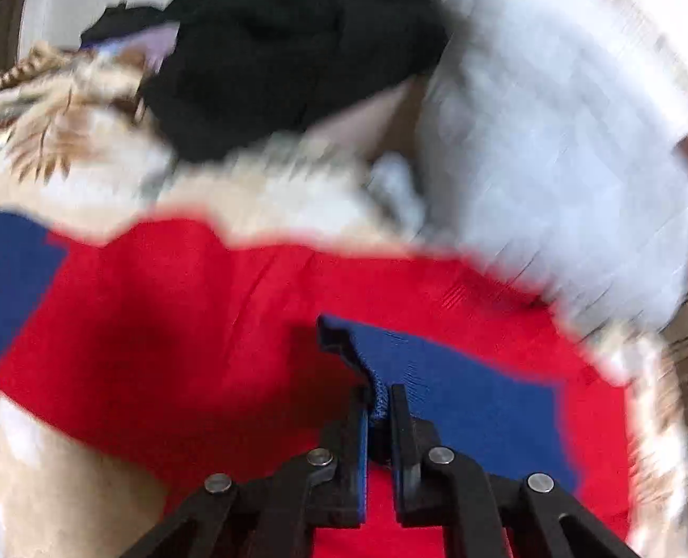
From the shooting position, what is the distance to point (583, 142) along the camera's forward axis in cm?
27.0

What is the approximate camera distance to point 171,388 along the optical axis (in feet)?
0.446

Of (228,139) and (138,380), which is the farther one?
(228,139)

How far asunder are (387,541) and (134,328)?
0.564 ft

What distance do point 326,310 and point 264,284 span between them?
41mm

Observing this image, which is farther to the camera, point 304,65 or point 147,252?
point 304,65

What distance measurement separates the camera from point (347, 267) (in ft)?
0.748

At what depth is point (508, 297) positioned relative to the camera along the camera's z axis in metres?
0.266

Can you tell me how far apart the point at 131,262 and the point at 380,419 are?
0.158 m

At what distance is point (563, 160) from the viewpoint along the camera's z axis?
26.6 centimetres

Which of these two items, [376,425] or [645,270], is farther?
[645,270]

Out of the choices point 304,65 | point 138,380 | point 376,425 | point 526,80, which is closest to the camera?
point 376,425

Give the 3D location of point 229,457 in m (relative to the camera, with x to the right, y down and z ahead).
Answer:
(-0.054, 0.079, 0.125)

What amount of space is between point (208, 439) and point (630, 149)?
0.545 metres

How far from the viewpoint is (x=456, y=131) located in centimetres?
25.7

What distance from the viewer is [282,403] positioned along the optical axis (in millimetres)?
149

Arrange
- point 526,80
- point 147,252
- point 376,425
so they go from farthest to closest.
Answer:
point 526,80 → point 147,252 → point 376,425

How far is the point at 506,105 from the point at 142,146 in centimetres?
35.2

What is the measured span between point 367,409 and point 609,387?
1.061 ft

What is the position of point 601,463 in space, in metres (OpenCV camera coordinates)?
(0.236, 0.166, 0.191)

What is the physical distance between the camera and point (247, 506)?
6.0 cm

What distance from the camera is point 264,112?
31.2 centimetres

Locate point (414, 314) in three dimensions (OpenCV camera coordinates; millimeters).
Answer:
(50, 25, 226)
